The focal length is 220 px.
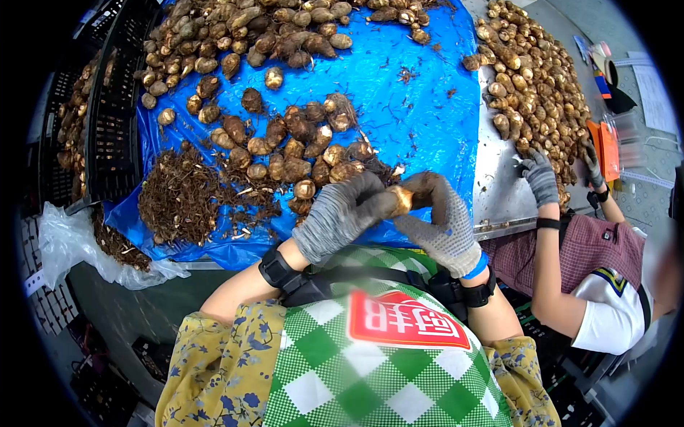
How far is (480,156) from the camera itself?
17.01 inches

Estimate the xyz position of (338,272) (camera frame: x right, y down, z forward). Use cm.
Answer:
(-0.6, 8.3, 30.4)

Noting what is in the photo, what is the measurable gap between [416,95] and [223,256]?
0.53 m

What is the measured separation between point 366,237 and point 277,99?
0.33 meters

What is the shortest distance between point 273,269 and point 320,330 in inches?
3.84

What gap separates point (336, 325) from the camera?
0.598 ft

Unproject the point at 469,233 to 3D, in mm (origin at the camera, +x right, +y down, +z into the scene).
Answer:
(150, 23, 231)

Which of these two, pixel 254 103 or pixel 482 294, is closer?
pixel 482 294

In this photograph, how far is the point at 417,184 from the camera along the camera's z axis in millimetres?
243

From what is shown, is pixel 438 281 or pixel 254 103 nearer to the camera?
pixel 438 281

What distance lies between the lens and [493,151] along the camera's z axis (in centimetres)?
42.9

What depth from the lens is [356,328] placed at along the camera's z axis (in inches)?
7.11

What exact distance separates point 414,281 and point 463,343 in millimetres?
131

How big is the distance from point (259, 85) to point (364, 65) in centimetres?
22.0

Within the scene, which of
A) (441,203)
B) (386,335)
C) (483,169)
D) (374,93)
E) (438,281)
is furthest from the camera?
(483,169)

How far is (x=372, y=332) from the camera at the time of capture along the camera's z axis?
0.18m

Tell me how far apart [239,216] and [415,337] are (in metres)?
0.39

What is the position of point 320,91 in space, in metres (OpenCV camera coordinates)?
(-0.044, -0.243, 0.393)

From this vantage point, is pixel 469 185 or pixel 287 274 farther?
pixel 469 185

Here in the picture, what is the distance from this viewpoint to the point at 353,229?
0.784 ft

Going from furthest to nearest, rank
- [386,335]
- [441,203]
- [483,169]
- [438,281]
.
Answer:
1. [483,169]
2. [438,281]
3. [441,203]
4. [386,335]

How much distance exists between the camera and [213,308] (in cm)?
23.9

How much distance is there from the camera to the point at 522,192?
0.46 meters
